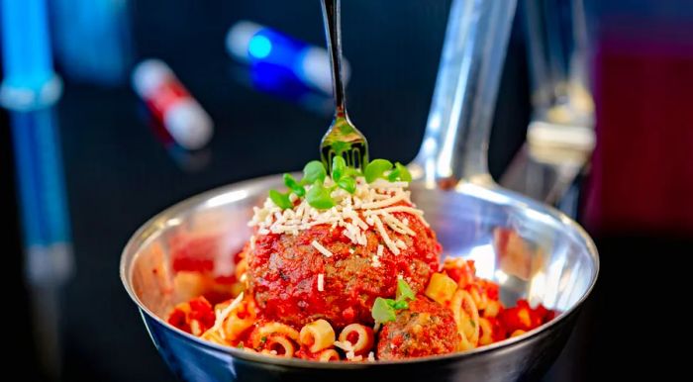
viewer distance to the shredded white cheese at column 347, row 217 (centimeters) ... 57
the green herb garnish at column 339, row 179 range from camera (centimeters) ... 58
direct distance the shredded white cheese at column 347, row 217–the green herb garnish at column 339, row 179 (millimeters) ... 20
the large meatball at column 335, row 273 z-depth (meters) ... 0.57
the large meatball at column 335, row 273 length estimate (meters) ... 0.08
